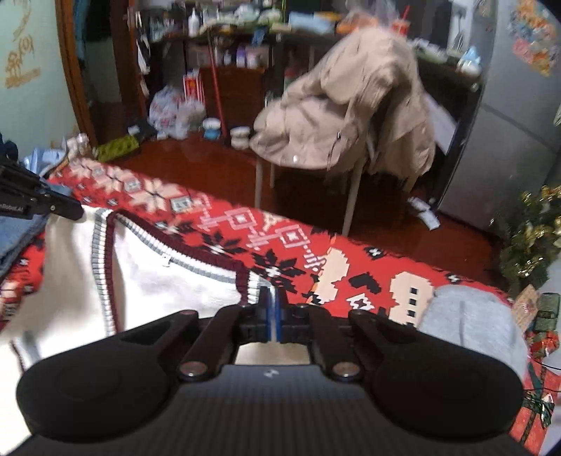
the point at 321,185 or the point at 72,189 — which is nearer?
the point at 72,189

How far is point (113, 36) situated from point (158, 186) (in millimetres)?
2777

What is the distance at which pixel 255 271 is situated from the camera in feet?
1.050

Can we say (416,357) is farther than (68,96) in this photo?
No

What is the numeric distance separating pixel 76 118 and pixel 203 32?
105.5 cm

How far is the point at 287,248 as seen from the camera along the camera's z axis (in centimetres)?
34.7

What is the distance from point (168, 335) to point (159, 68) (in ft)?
7.895

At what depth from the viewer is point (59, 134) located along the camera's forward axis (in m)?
1.241

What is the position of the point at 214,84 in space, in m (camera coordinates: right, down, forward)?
(-0.339, -0.882, 1.380)

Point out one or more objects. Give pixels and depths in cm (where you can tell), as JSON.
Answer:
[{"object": "sweater", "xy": [168, 281]}, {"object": "grey garment", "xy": [470, 315], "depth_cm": 21.4}]

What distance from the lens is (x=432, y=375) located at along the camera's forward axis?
4.5 centimetres

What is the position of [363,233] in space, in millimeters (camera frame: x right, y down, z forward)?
(399, 17, 1067)

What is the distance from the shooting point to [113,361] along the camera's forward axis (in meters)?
0.050

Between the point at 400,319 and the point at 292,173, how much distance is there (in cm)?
116.9

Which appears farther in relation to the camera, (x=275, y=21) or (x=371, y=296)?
(x=275, y=21)

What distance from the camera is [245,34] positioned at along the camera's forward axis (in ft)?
3.964

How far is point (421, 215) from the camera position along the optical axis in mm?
1150

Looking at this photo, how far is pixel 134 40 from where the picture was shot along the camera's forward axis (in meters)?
1.337
